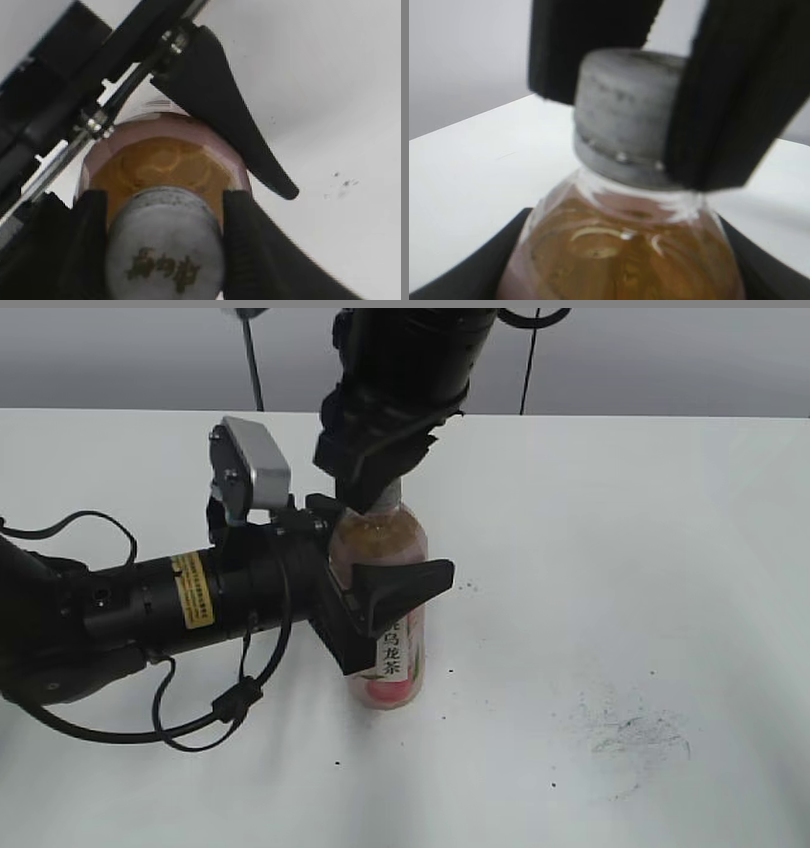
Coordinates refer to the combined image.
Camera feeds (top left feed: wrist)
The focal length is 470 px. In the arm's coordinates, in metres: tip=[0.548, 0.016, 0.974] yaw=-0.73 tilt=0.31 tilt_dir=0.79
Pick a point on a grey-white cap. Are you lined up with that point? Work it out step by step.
Grey-white cap: at (163, 256)
Going straight down, the gripper lands at: (167, 227)
Error right in the picture: about -0.001 m
Error up in the picture: about -0.001 m
Picture right, in the arm's axes = (cos(yaw), sin(yaw)) = (cos(-0.73), sin(-0.73)) = (0.745, -0.667)
Picture up, in the arm's axes = (-sin(yaw), cos(yaw)) = (0.667, 0.745)
Move = error right * picture right + error up * picture up = -0.001 * (0.745, -0.667) + (-0.001) * (0.667, 0.745) = (-0.001, 0.000) m
New position = tip + move = (0.548, 0.016) + (-0.001, 0.000) = (0.547, 0.016) m
Length of the move = sqrt((-0.001)^2 + 0.000^2) = 0.001 m
Lined up (within 0.02 m)? 0.001 < 0.02, so yes
